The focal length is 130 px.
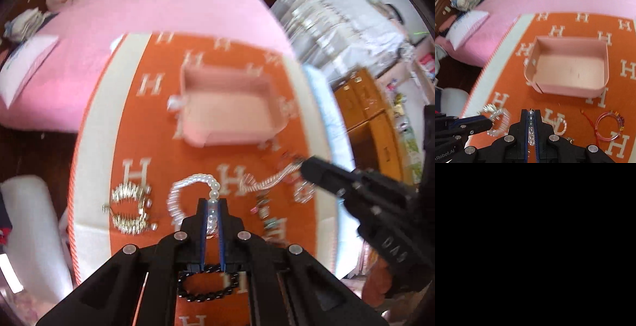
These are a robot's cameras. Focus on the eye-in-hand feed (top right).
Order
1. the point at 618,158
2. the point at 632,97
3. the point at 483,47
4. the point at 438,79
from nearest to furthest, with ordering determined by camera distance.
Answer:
the point at 618,158
the point at 632,97
the point at 483,47
the point at 438,79

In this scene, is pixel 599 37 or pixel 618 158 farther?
pixel 599 37

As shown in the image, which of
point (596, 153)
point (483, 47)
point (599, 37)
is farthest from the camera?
point (483, 47)

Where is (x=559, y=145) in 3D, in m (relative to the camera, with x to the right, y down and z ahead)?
(0.016, 0.041, 0.073)

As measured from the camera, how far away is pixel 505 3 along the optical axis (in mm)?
953

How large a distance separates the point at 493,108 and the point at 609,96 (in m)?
0.26

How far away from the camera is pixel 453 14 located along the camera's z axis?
1240 mm

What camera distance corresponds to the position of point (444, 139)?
0.08 meters

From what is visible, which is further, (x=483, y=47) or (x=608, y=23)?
(x=483, y=47)

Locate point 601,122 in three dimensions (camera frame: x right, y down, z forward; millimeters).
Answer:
(124, 77, 204)

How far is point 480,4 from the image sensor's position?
125.1cm

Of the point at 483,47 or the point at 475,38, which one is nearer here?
the point at 483,47

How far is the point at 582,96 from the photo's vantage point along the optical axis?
0.23m

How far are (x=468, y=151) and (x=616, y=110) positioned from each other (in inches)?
9.65

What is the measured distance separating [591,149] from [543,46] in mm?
282

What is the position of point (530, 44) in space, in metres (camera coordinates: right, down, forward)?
(-0.014, -0.111, 0.363)

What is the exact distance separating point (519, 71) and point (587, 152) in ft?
0.92

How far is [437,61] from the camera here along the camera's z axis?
98.1 cm

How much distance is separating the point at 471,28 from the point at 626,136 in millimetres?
1043

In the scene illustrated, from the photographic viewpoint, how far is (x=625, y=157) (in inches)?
6.04

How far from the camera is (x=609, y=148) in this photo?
0.17m

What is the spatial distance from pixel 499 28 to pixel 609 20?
0.64m

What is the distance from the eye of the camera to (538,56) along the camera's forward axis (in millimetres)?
313
